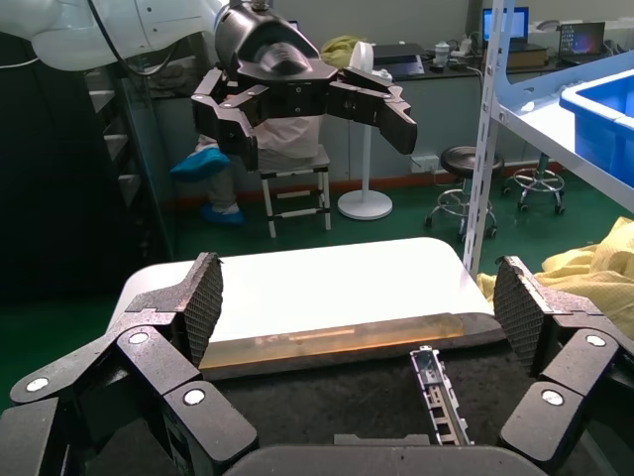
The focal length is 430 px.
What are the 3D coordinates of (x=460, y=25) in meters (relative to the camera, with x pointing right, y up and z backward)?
(0.931, 1.382, -2.770)

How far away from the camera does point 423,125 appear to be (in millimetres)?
2693

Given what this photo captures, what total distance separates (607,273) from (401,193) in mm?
2238

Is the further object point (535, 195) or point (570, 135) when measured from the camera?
point (535, 195)

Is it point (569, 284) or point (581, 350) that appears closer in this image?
point (581, 350)

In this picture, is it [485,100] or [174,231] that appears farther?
[174,231]

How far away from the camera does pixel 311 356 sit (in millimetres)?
547

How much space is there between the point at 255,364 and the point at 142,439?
147mm

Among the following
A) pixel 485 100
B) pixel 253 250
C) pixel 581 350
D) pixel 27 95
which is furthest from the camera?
pixel 253 250

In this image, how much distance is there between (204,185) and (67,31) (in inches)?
86.86

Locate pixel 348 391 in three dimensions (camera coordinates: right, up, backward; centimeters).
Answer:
(3.7, -18.1, -50.8)

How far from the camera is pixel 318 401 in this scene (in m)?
0.498

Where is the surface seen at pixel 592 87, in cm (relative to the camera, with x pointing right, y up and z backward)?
(27.1, 14.8, -41.1)

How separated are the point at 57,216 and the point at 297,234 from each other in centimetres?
115.5

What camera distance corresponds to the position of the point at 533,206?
261.6cm

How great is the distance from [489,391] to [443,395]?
0.195 feet

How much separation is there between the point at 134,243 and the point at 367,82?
5.947 ft

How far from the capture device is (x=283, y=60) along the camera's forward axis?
1.088 ft

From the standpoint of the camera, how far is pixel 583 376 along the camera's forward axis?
0.086 m

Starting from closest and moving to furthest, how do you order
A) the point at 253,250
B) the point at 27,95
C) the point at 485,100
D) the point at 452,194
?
the point at 485,100, the point at 27,95, the point at 253,250, the point at 452,194

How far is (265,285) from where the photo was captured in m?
0.732

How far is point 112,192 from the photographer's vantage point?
1.787 meters

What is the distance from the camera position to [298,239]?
2.419m
